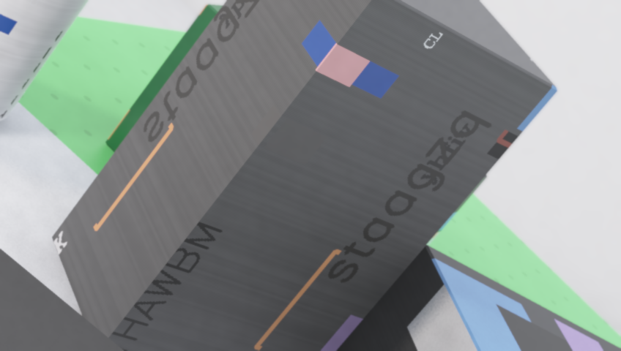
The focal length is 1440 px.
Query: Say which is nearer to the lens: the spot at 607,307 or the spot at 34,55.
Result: The spot at 34,55
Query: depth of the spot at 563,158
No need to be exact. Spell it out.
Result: Three hundred eighty-two centimetres
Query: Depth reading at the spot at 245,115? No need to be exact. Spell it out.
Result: Forty-six centimetres
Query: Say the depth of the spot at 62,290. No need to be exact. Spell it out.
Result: Fifty centimetres
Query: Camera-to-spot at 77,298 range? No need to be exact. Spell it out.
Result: Fifty centimetres
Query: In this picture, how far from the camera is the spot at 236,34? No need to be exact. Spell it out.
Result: Forty-eight centimetres
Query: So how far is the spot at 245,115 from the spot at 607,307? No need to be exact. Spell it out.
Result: Three hundred fifty-nine centimetres
